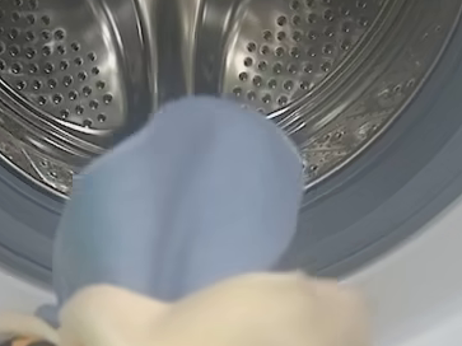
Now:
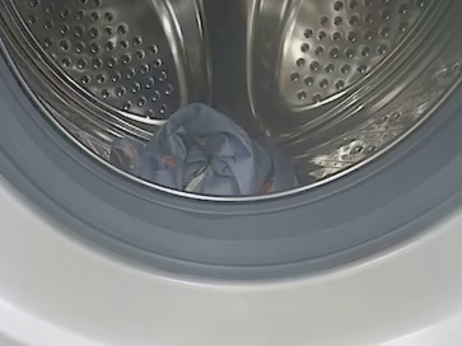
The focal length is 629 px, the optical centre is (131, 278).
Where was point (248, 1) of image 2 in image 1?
[191, 12]
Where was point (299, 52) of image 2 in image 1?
[242, 66]
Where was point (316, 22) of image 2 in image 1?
[259, 36]
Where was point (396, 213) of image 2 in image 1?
[337, 244]
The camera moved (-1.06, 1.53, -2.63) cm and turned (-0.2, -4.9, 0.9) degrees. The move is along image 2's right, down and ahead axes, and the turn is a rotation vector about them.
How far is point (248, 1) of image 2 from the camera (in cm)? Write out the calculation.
In image 1: (191, 12)
Lens distortion: small
Corrected for the turn = (191, 12) rotated by (0.2, 4.9, -0.9) degrees = (242, 5)
Disparity in x = 242 - 248 = -6 px, too small to triangulate
Depth by eye ≈ 56.6 cm
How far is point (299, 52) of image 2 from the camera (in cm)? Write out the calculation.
In image 1: (242, 66)
Lens distortion: small
Corrected for the turn = (242, 66) rotated by (0.2, 4.9, -0.9) degrees = (295, 57)
Disparity in y = 57 - 52 = 5 px, too small to triangulate
Depth by eye ≈ 59.1 cm
